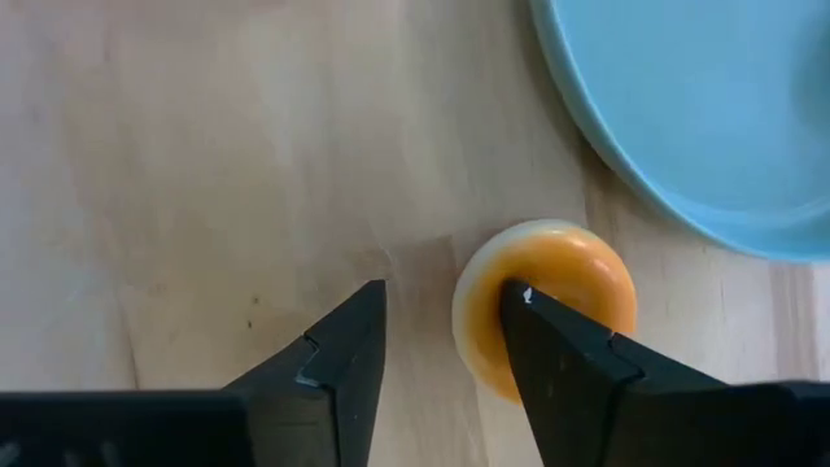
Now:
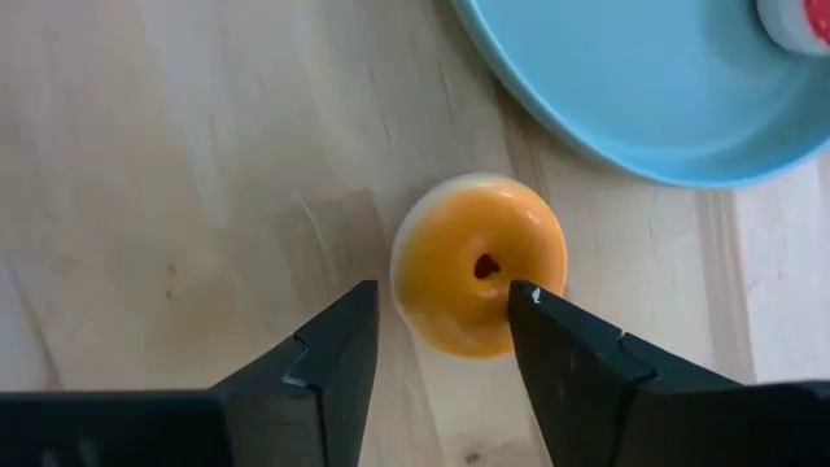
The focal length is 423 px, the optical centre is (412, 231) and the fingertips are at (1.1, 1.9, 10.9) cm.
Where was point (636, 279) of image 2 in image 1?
[704, 344]
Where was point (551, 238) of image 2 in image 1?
[618, 285]
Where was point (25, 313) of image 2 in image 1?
[121, 331]
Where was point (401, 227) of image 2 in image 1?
[467, 265]
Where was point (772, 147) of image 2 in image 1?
out of view
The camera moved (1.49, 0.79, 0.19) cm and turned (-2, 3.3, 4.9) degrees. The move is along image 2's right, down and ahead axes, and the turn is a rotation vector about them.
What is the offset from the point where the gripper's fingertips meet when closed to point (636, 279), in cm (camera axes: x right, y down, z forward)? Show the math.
Match in image 1: (704, 344)
Lens distortion: small
Without the rotation = (704, 344) rotated by (2, -3.3, -4.9) degrees = (675, 301)
Shift in x = 675 − 636 = 39 px
Pixels from centre = 675 − 412 = 263 px
Depth = (focal length × move right − pixels from centre × move ahead) / shift = (423 × 1.49 − 263 × 0.19) / 39 = (630.27 − 49.97) / 39 = 580.3 / 39 = 14.9 cm
Right of the camera = (x − centre x) × depth / focal length = (636 − 412) × 14.9 / 423 = 7.9 cm
Down from the camera = (y − centre y) × depth / focal length = (279 − 231) × 14.9 / 423 = 1.7 cm
From the fingertips = (right, down, depth) − fingertips = (7.9, 1.7, 14.9) − (1.1, 1.9, 10.9) = (6.8, -0.2, 4.0) cm
Between the fingers? no
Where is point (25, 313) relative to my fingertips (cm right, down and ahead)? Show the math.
Match in image 1: (121, 331)
Lens distortion: small
Without the rotation = (121, 331) rotated by (2, -3.3, -4.9) degrees = (96, 346)
Shift in x = 96 − 25 = 71 px
Pixels from centre = 96 − 412 = -316 px
Depth = (focal length × move right − pixels from centre × move ahead) / shift = (423 × 1.49 − (-316) × 0.19) / 71 = (630.27 − (-60.04)) / 71 = 690.31 / 71 = 9.7 cm
Right of the camera = (x − centre x) × depth / focal length = (25 − 412) × 9.7 / 423 = -8.9 cm
Down from the camera = (y − centre y) × depth / focal length = (313 − 231) × 9.7 / 423 = 1.9 cm
From the fingertips = (right, down, depth) − fingertips = (-8.9, 1.9, 9.7) − (1.1, 1.9, 10.9) = (-10.0, 0.0, -1.2) cm
Between the fingers? no
